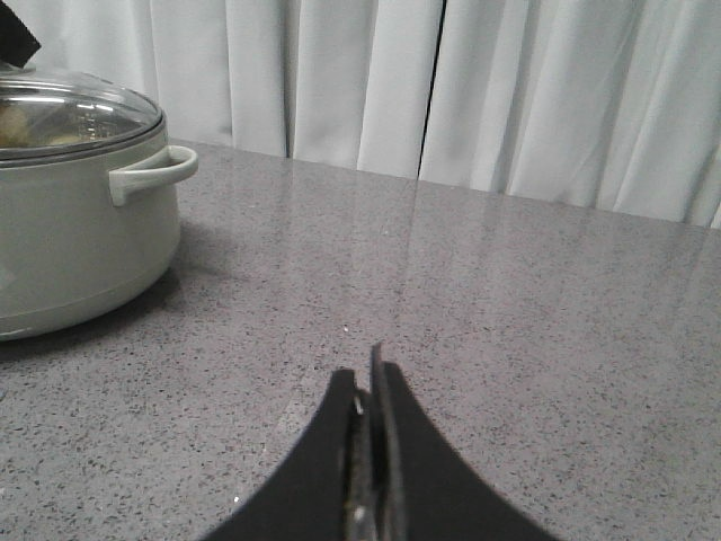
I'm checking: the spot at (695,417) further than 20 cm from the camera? yes
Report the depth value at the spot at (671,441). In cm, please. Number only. 36.3
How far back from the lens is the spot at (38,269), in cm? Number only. 35.5
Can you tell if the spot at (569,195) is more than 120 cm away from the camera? no
